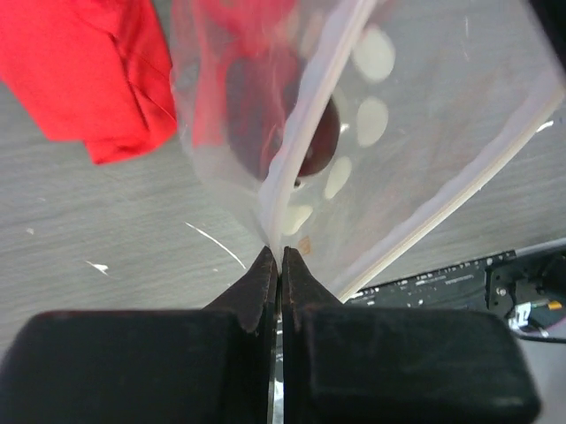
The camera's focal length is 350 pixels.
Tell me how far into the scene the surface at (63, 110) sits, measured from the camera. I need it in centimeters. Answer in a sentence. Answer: In this image, the depth of the surface at (63, 110) is roughly 28.0 cm.
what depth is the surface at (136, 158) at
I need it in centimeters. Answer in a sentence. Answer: The surface at (136, 158) lies at roughly 31.7 cm from the camera.
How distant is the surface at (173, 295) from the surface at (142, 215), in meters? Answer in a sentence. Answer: The actual distance between the surface at (142, 215) and the surface at (173, 295) is close to 0.094 m.
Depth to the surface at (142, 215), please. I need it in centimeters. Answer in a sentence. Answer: Seen from the camera, the surface at (142, 215) lies at a depth of 33.5 cm.
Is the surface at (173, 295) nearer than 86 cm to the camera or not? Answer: yes
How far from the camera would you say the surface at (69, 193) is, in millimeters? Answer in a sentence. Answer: The surface at (69, 193) lies at roughly 315 mm from the camera.
